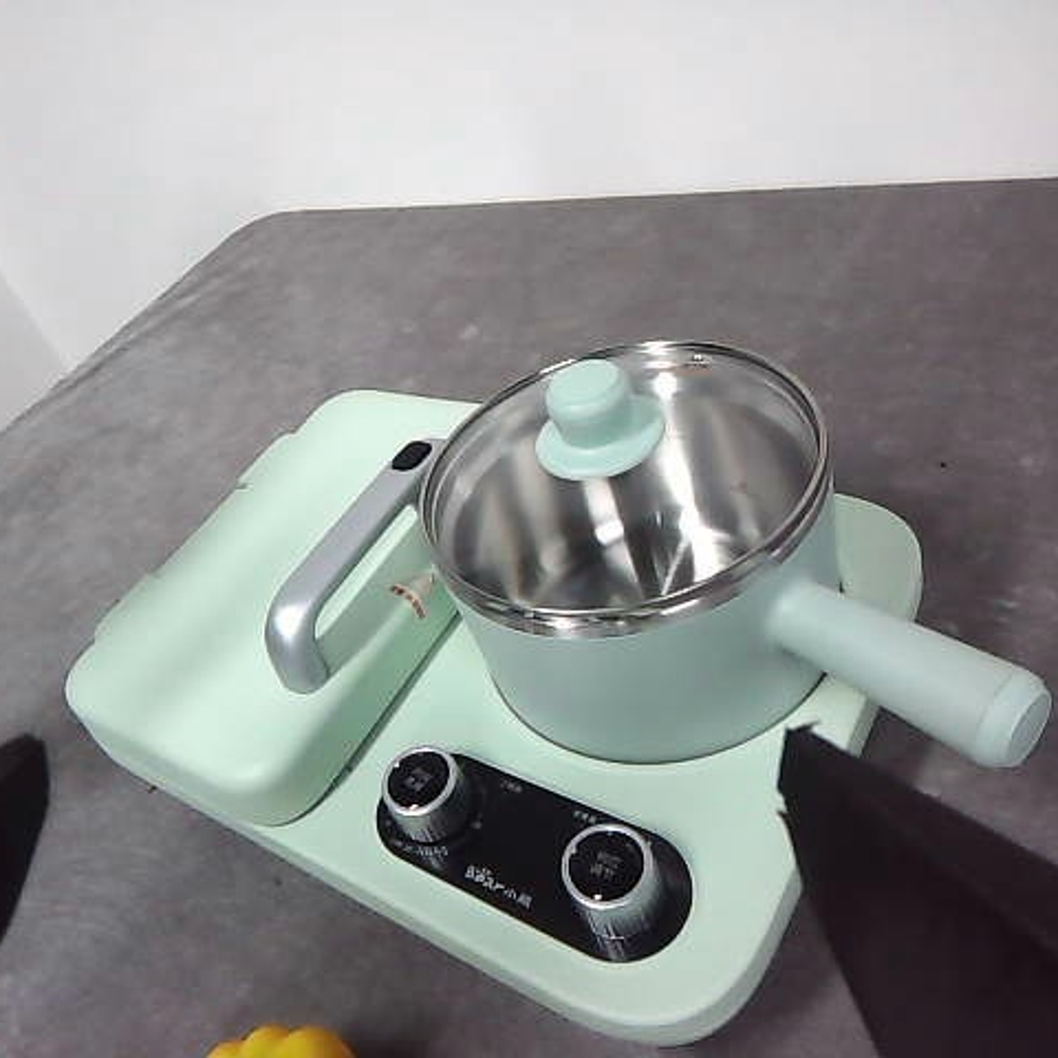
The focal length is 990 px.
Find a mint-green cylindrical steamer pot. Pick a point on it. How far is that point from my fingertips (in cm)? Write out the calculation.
Where the fingertips would meet: at (420, 764), depth ~ 12.3 cm
Mint-green cylindrical steamer pot: at (627, 512), depth ~ 37.9 cm
Ahead = object depth - fingertip depth = 37.9 - 12.3 = 25.6 cm
Right of the fingertips ~ 8.1 cm
Down from the fingertips ~ -3.5 cm
Total distance = sqrt(ahead**2 + right**2 + down**2) = sqrt(25.6**2 + 8.1**2 + (-3.5)**2) = 27.1 cm
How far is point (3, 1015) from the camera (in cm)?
48.0
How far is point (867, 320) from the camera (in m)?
0.62
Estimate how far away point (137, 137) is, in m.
1.13
